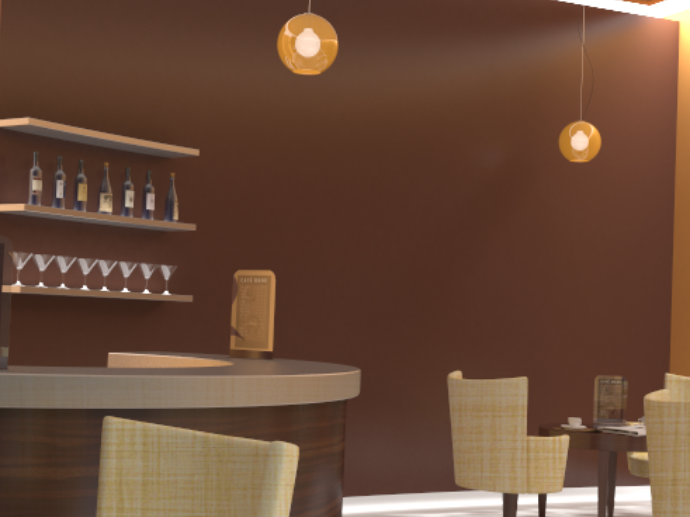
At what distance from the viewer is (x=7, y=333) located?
12.7 ft

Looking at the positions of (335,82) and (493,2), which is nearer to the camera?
(335,82)

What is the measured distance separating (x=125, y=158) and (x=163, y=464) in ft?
14.2

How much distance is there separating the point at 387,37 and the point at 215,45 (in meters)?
1.44

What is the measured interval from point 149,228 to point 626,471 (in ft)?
14.5

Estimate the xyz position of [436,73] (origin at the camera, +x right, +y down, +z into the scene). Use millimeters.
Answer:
(656, -1325, 8949)

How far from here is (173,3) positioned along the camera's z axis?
7.61 meters

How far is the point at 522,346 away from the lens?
926 cm

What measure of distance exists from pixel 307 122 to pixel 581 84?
2.44 meters

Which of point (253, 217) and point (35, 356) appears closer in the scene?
point (35, 356)

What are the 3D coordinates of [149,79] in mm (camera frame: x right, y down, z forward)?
(-1164, -1068, 7468)

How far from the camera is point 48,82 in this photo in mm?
6885

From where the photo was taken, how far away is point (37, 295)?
6.82 meters

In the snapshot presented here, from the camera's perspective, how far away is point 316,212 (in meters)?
8.36

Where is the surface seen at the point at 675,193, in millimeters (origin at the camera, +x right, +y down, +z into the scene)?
(2631, -520, 9893)

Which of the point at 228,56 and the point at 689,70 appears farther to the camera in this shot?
the point at 689,70

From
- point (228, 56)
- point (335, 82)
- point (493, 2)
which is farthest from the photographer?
point (493, 2)

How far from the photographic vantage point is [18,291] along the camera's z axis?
6.40 metres

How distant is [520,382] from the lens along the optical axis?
7.04 meters

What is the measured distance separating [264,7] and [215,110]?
0.80 metres

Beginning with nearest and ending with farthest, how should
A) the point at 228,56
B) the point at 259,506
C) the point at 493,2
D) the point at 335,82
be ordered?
the point at 259,506
the point at 228,56
the point at 335,82
the point at 493,2

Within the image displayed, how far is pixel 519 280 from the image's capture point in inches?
365

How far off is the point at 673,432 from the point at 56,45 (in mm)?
3886
